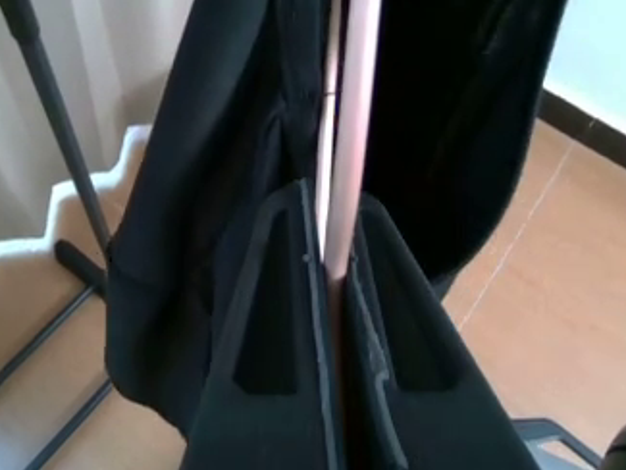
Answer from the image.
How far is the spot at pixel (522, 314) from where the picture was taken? 1.31 metres
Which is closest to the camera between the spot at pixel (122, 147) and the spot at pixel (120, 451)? the spot at pixel (120, 451)
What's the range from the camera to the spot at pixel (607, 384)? 1.26 metres
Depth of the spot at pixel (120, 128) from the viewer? 1.23 metres
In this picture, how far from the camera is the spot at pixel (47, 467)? 1.07 metres
